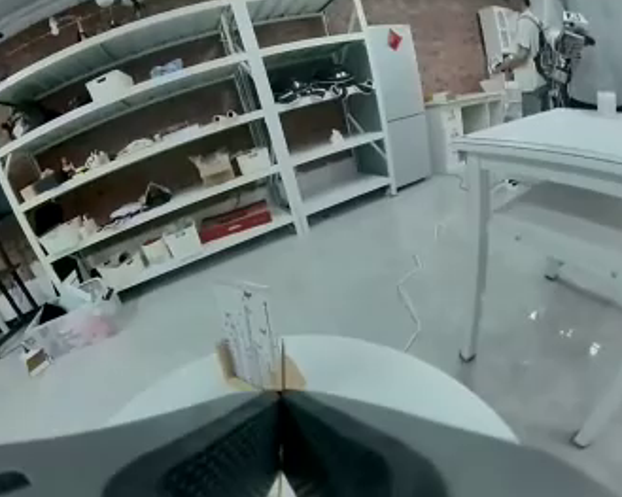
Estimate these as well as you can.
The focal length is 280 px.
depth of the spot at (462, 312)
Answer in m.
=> It's about 1.190m away.
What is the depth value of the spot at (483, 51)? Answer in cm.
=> I'd estimate 333.3cm.
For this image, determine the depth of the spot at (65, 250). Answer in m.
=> 1.622m, roughly.
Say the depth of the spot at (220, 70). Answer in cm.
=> 184.7cm or so.
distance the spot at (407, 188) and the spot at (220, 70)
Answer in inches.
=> That's roughly 77.5in.
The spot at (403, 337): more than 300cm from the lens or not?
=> no
